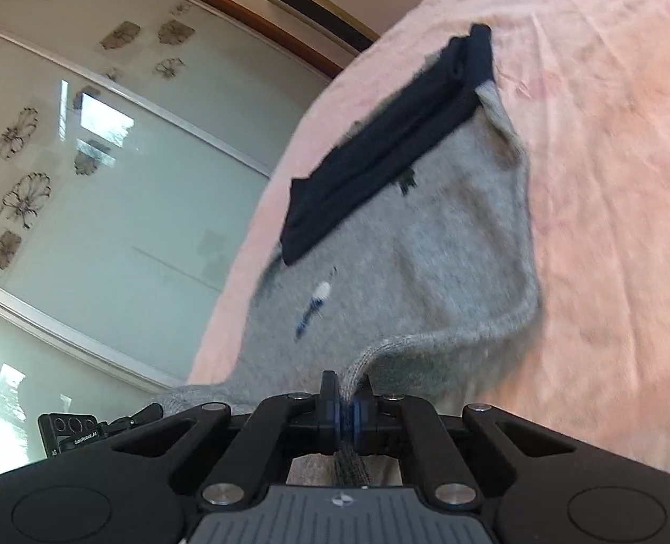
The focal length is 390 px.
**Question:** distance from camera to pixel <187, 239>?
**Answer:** 109.3 centimetres, roughly.

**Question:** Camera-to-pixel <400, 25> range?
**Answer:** Roughly 72.8 centimetres from the viewpoint.

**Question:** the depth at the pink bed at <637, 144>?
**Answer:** 15.9 centimetres, roughly.

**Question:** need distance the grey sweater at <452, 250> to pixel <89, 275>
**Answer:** Approximately 96.8 centimetres.

